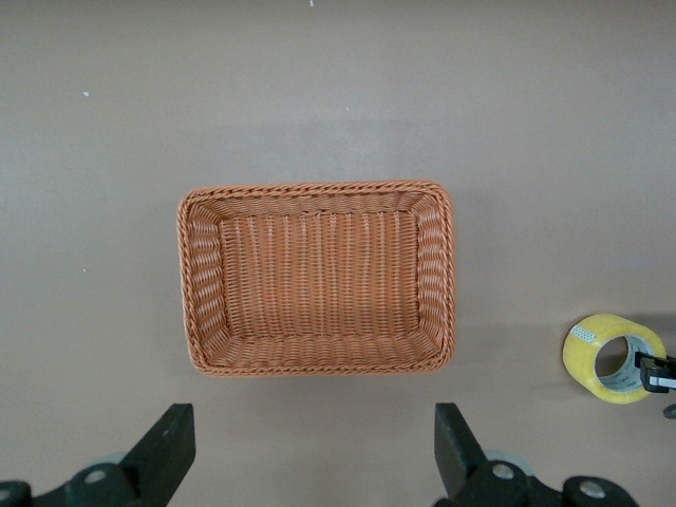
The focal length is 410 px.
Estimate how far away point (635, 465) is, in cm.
59.6
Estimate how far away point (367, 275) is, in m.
0.569
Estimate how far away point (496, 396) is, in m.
0.588
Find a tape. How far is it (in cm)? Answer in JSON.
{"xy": [613, 356], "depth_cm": 58.1}
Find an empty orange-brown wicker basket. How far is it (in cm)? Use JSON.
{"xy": [316, 278], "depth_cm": 57.0}
